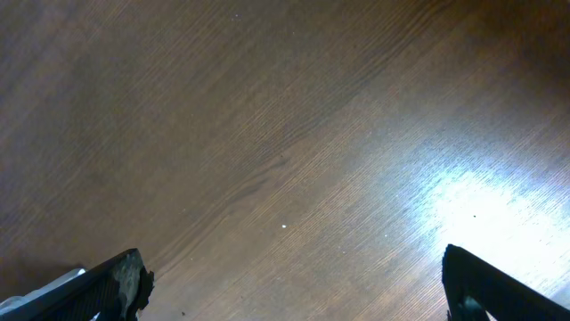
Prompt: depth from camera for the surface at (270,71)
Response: 354 millimetres, roughly.

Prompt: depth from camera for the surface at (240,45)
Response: 352 millimetres, roughly.

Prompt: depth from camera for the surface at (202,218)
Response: 377 millimetres, roughly.

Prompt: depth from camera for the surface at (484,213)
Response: 365 millimetres, roughly.

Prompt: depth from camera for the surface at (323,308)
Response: 387 millimetres, roughly.

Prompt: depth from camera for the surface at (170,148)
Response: 368 millimetres, roughly.

